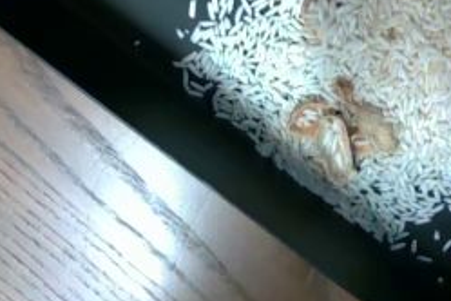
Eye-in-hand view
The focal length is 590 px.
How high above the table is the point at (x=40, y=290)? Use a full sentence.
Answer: Measured up from the table, the point at (x=40, y=290) is at 0.0 inches.
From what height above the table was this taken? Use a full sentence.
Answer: The camera is 8.7 inches above the table.
